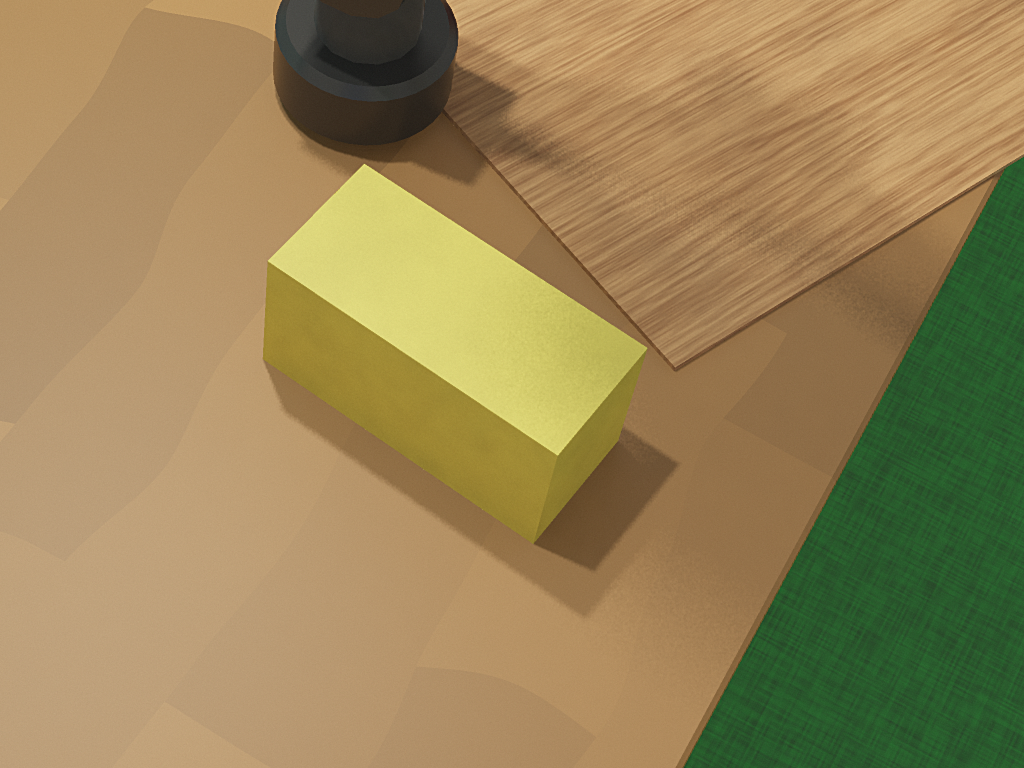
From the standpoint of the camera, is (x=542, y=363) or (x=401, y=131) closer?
(x=542, y=363)

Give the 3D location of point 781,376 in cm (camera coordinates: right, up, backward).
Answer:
(10.2, 0.3, -84.0)

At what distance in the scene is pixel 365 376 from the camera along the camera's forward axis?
0.78 m

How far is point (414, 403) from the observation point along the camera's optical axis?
2.526ft

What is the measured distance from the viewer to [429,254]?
30.43 inches

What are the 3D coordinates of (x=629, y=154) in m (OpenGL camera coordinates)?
(0.047, 0.092, -0.885)

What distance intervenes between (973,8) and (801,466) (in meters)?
0.25

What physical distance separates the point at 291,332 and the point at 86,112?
0.15 meters

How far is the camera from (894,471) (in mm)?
1575

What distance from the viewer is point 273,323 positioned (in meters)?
0.79

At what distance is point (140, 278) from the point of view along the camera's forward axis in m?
0.83

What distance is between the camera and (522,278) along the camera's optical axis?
0.77 metres

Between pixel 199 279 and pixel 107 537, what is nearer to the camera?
pixel 107 537

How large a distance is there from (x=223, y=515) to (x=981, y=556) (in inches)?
34.73

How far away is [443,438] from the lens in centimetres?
77.5

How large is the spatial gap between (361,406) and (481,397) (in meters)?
0.07
